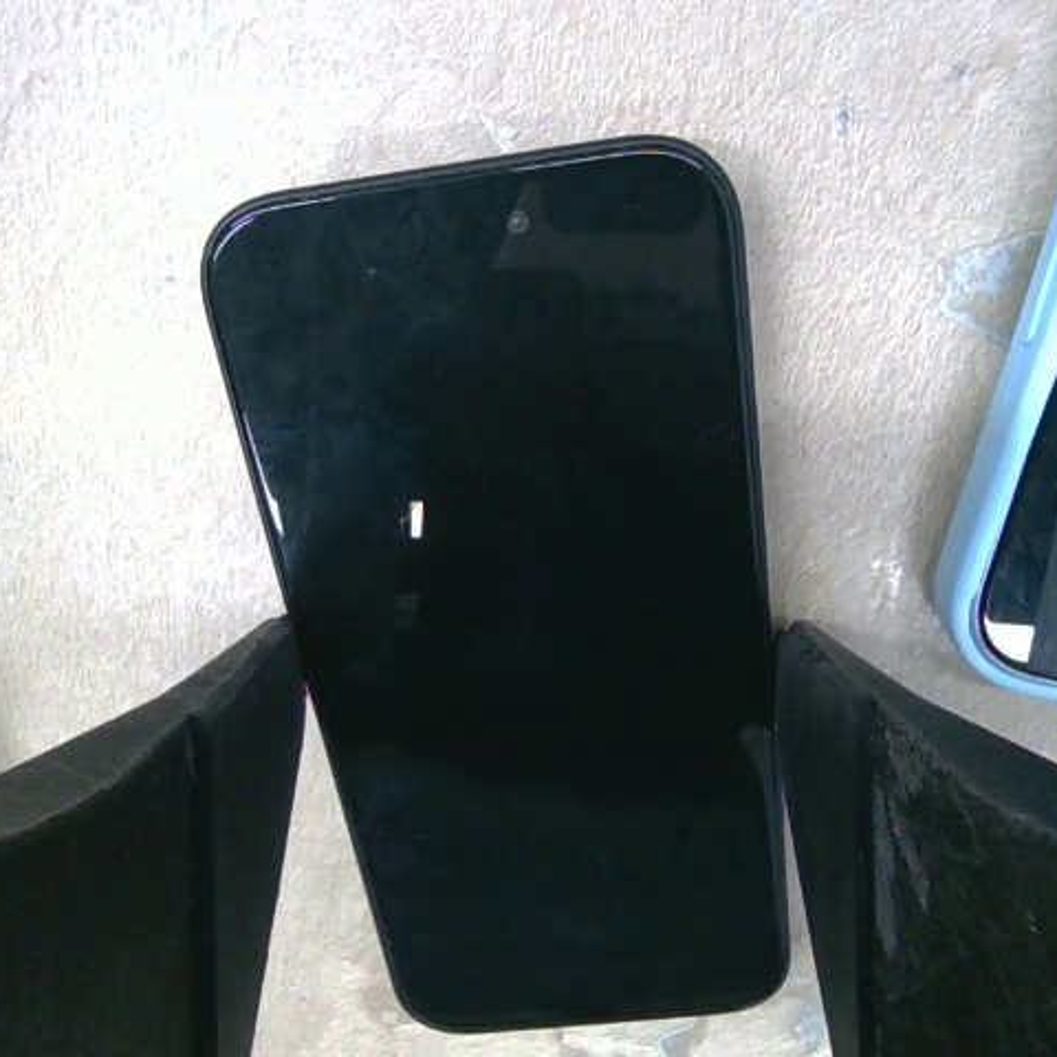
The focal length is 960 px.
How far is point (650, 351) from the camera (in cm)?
12.6
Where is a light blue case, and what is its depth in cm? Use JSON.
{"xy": [1051, 285], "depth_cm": 11.8}
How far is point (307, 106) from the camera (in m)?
0.132
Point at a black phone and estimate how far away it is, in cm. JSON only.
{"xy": [478, 318], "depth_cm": 12.6}
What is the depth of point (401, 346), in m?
0.128
